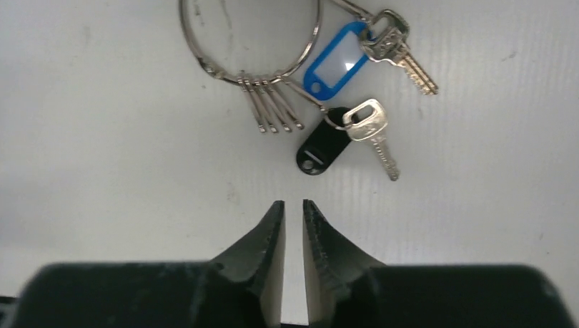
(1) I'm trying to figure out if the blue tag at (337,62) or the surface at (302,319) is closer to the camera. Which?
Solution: blue tag at (337,62)
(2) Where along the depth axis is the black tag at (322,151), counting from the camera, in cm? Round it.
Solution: 19
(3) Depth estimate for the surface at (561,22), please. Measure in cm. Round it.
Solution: 15
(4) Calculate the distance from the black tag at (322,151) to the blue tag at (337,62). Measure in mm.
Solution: 53
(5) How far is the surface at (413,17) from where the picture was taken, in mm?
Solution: 160
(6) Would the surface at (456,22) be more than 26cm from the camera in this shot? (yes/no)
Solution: No.
